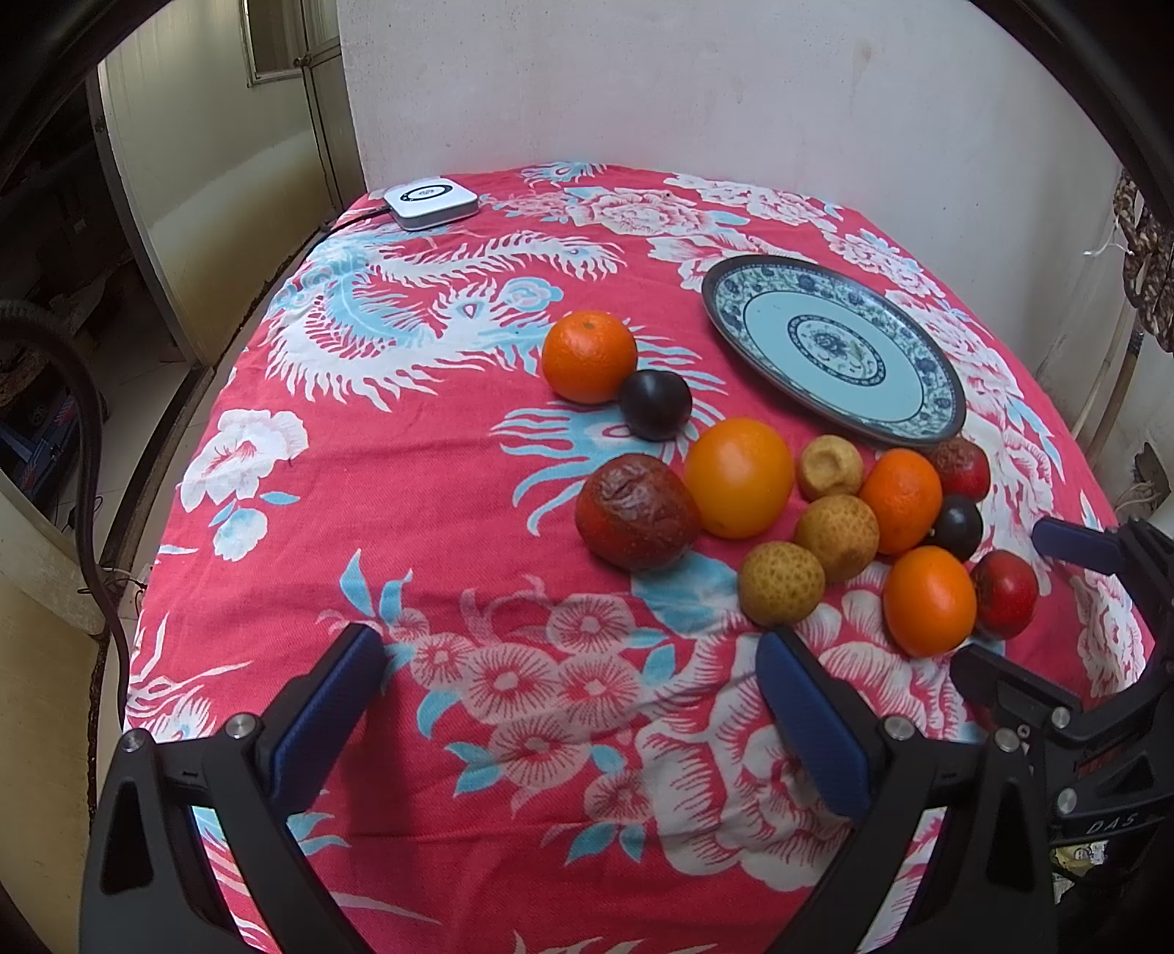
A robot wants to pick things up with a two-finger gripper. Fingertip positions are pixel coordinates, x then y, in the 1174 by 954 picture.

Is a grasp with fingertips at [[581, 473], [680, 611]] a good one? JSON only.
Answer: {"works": true}

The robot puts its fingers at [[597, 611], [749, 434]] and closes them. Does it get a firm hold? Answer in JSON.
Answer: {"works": true}

